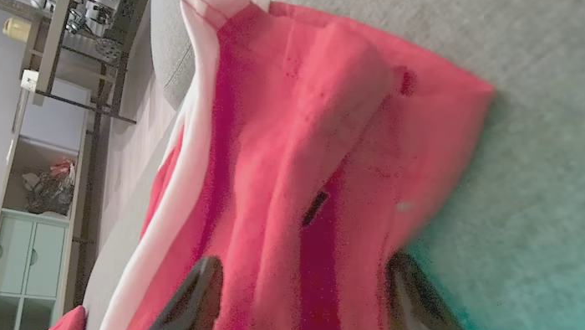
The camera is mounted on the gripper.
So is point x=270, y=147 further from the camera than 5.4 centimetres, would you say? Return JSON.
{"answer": true}
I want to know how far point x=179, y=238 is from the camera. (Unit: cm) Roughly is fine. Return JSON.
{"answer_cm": 16}
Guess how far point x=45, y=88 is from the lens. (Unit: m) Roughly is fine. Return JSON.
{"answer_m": 1.95}
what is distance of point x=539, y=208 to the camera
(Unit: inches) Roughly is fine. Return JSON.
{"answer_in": 3}
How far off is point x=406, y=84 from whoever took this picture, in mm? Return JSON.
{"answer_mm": 109}
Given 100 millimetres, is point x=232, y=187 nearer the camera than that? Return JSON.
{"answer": false}
